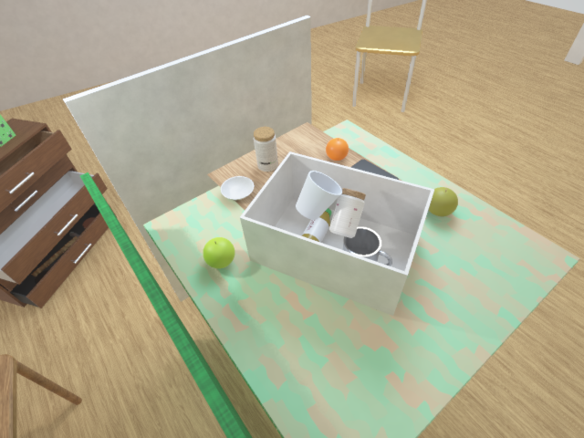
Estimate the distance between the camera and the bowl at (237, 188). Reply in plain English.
Roughly 111.4cm from the viewpoint.
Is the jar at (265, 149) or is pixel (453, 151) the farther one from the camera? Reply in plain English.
Farther: pixel (453, 151)
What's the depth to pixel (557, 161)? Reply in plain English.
Depth: 226.9cm.
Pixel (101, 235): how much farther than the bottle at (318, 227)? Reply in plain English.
Roughly 109.9cm.
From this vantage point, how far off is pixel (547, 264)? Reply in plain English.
Roughly 88.0cm from the viewpoint.
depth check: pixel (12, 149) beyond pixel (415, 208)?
yes
